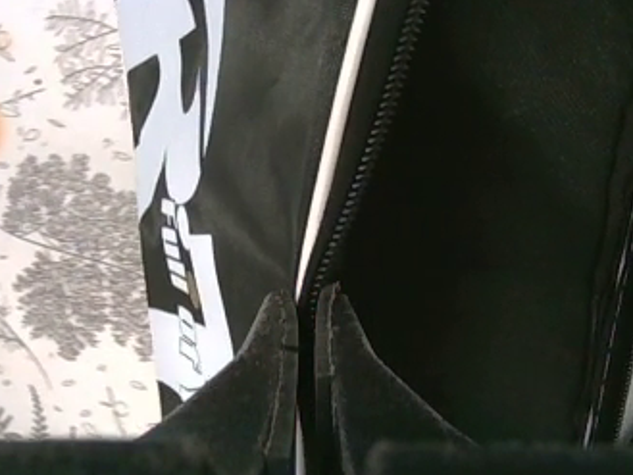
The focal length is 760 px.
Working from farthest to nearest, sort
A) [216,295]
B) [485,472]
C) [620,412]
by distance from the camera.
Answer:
[620,412] > [216,295] > [485,472]

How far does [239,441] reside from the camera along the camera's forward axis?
3.12 inches

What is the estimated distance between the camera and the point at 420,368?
0.241 metres

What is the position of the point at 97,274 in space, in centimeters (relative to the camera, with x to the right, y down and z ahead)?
(-9.4, 1.5, 32.4)

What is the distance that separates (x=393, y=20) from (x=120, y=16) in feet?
0.650

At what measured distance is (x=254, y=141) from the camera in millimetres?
193

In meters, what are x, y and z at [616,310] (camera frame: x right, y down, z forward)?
(0.094, 0.023, 0.236)

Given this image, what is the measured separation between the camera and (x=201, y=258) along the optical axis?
0.741 ft

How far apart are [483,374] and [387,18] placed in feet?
0.487

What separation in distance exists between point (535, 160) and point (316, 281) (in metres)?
0.121

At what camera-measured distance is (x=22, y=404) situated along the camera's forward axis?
1.150 feet

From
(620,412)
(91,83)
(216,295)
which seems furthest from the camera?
(91,83)

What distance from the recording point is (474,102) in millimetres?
229

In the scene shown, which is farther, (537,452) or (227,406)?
(227,406)

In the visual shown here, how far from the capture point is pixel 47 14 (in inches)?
12.49

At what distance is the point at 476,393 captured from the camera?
0.801 ft

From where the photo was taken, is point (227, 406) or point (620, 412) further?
point (620, 412)

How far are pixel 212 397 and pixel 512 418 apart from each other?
17.4 cm

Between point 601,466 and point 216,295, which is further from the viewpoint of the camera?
point 216,295

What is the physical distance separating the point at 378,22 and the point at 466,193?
115 mm

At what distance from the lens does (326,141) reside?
133 millimetres

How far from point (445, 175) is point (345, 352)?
13.2 cm

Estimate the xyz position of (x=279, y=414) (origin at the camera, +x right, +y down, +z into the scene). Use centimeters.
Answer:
(-0.4, 2.0, 8.8)
